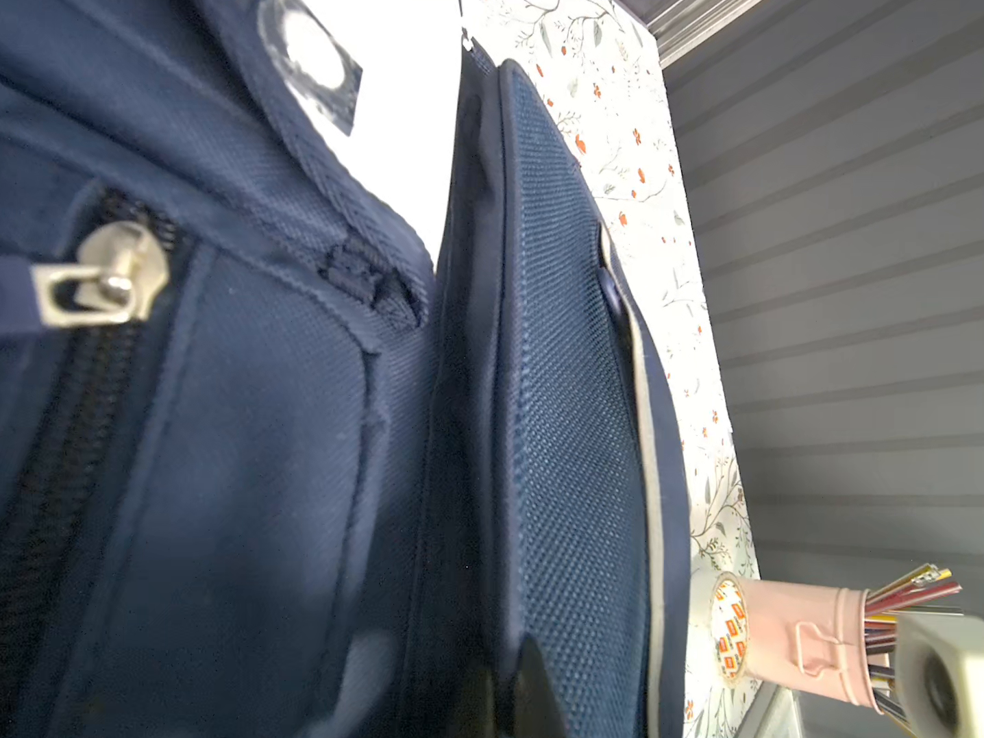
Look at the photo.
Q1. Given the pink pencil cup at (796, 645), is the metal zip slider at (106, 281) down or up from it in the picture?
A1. up

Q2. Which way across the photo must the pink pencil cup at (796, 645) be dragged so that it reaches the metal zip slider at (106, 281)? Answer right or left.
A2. left

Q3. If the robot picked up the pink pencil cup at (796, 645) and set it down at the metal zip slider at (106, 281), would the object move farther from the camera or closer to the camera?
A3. closer

